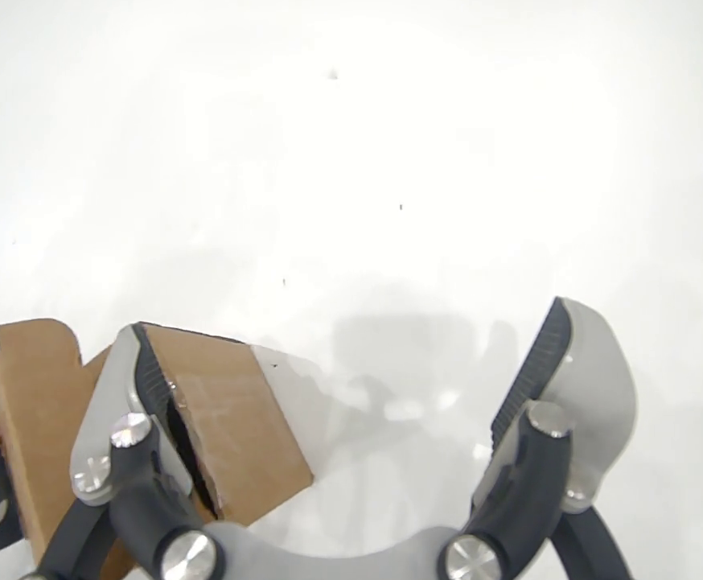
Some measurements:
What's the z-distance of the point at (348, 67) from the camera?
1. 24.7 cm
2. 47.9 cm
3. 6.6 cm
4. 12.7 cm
1
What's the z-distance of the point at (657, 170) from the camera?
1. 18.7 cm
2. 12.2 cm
1
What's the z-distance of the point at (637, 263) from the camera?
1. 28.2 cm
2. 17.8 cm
2
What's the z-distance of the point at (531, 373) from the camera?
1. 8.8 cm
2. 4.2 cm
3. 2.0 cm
1
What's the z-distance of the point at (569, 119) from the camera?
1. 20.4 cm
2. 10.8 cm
1
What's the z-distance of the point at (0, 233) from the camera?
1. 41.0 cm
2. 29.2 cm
2
